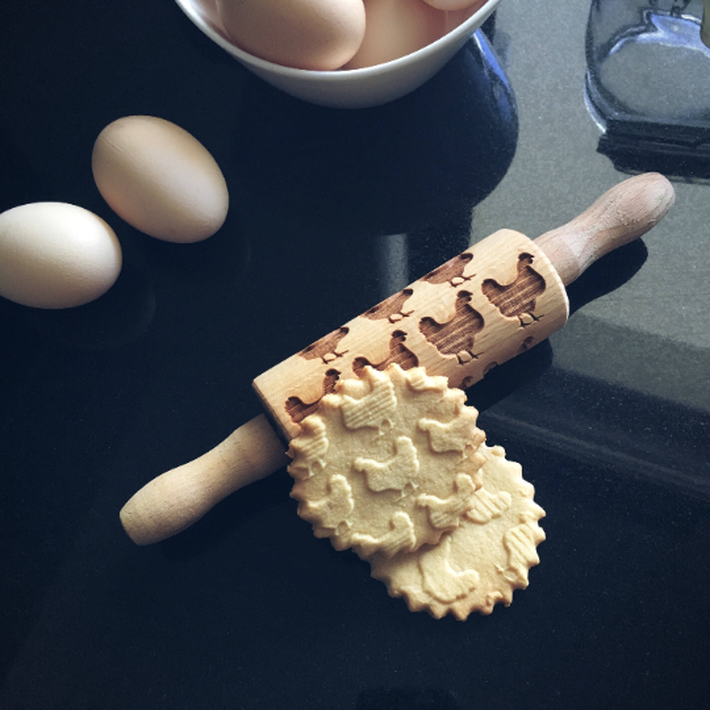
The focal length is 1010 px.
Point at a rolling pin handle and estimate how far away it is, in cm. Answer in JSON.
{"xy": [203, 483], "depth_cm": 36.6}
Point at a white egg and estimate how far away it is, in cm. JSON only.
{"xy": [159, 179], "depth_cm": 36.9}
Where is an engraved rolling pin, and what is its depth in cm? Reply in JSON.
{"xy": [409, 335], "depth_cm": 35.9}
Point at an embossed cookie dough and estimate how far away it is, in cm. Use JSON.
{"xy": [388, 462], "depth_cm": 35.0}
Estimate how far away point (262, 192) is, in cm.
42.4
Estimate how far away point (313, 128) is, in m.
0.42
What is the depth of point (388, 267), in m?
0.41
